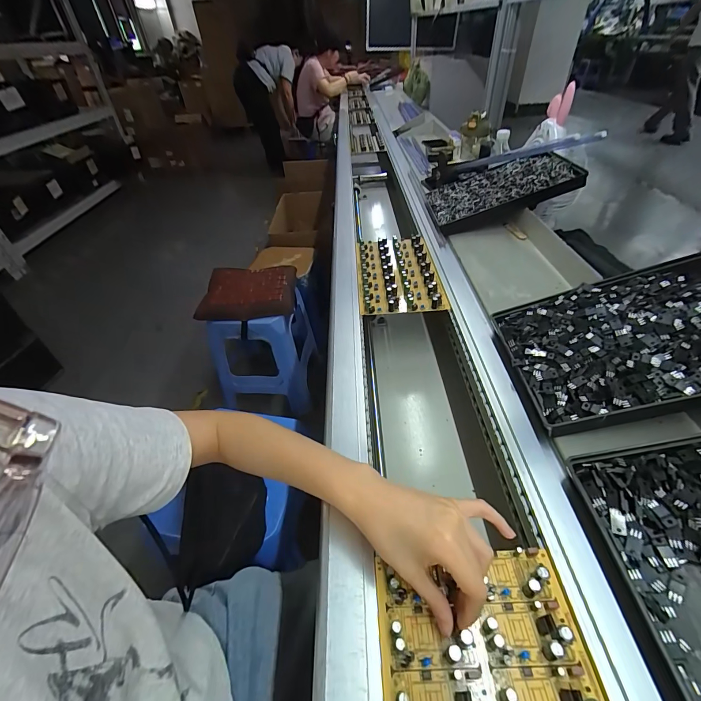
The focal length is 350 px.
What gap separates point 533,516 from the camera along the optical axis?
32.6 cm

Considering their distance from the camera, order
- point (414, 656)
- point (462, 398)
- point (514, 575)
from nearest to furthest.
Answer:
point (414, 656) → point (514, 575) → point (462, 398)

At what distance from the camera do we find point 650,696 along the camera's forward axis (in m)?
0.225

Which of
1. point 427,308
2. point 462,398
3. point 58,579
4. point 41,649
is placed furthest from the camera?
point 462,398

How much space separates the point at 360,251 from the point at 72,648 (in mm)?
676

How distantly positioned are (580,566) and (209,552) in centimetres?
48.1

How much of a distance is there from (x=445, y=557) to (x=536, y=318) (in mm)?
341

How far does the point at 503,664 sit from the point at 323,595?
0.140 meters

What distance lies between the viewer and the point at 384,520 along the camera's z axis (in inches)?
10.64

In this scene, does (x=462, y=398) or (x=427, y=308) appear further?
(x=462, y=398)

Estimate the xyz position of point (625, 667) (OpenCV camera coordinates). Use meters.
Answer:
(0.186, 0.215, 0.234)

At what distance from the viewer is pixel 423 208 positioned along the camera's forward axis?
84.9 centimetres

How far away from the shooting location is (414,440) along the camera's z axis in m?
0.509

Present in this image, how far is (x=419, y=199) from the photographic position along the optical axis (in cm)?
90.4

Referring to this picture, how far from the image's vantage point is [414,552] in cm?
25.5

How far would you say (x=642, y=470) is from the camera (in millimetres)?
305

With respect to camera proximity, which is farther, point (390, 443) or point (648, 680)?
point (390, 443)

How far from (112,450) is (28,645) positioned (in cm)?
11.2

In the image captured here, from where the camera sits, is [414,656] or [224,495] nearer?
[414,656]

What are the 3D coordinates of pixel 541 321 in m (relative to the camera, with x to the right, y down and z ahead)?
(0.251, -0.039, 0.457)

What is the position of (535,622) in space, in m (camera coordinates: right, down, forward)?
(0.143, 0.210, 0.267)

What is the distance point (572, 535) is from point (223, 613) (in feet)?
1.365

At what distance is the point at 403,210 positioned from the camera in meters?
1.297
